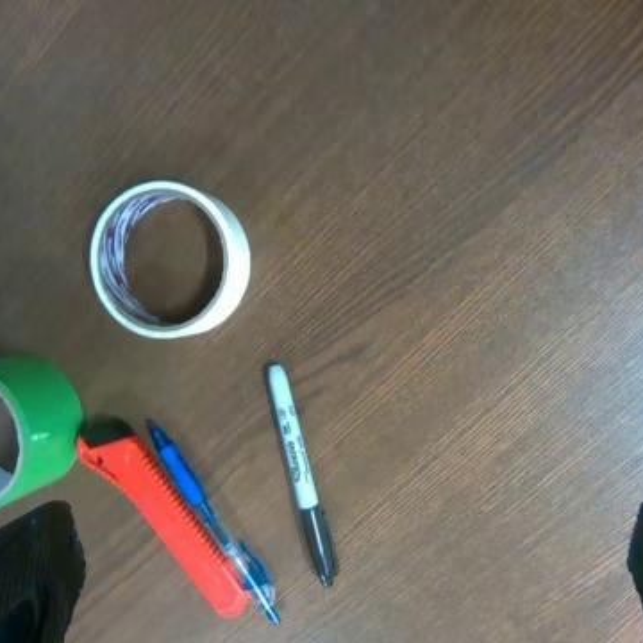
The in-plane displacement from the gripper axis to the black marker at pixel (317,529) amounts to 2.7 cm left and 18.6 cm down.
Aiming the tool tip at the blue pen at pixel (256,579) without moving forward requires 6.6 cm left and 22.4 cm down.
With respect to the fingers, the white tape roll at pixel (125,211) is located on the left.
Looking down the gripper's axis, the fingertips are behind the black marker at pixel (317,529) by 19.0 cm.
